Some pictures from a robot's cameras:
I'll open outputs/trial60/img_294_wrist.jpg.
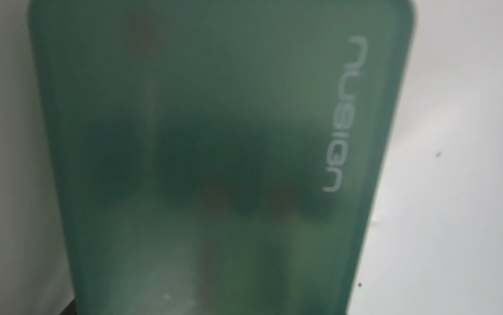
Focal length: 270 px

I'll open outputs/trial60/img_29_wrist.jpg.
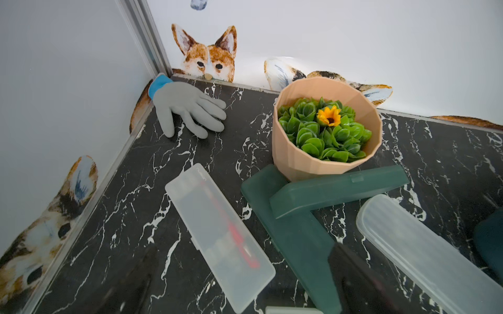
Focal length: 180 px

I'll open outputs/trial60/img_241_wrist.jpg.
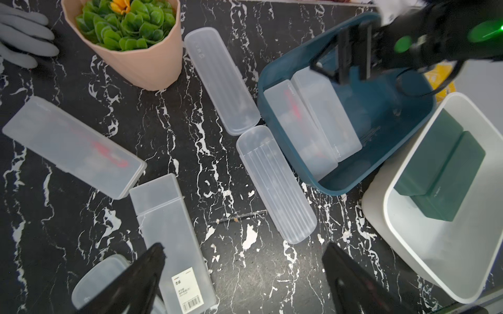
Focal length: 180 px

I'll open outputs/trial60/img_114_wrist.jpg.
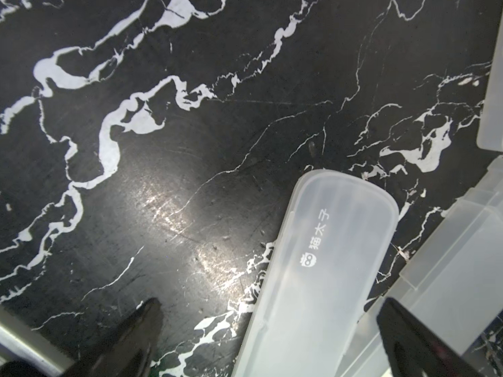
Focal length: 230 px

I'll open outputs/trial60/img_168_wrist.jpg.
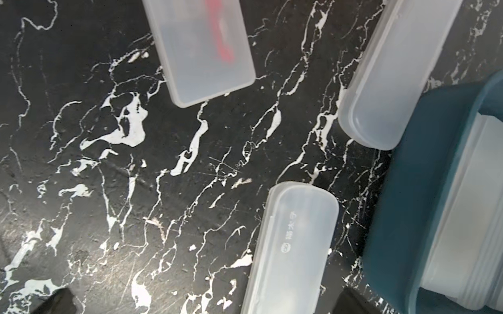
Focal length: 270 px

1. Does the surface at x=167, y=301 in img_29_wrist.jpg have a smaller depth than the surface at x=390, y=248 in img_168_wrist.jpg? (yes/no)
yes
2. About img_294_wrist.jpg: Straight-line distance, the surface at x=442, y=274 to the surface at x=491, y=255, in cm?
1.7 cm
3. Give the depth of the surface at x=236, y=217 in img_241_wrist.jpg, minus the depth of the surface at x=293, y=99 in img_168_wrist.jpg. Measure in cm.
6.5 cm
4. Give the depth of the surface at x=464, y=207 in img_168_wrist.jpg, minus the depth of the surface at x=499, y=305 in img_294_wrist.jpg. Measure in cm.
21.6 cm
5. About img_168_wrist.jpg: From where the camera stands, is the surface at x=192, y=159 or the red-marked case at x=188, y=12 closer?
the red-marked case at x=188, y=12
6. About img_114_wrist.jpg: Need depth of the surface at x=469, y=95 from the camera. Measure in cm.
14.6 cm
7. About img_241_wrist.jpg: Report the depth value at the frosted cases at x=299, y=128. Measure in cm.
34.5 cm
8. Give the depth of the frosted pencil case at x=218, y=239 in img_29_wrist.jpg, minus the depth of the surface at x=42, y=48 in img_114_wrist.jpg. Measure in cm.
11.9 cm
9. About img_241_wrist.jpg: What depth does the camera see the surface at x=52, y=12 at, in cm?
32.2 cm
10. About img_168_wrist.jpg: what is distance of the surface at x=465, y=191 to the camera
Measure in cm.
34.5 cm
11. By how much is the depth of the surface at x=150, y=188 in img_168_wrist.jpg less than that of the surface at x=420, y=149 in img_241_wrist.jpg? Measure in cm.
13.9 cm
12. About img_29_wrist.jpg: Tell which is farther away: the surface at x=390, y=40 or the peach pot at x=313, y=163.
the surface at x=390, y=40
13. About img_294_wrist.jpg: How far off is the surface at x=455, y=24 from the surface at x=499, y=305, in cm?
10.9 cm
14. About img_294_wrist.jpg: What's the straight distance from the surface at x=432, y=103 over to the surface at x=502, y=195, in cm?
4.3 cm
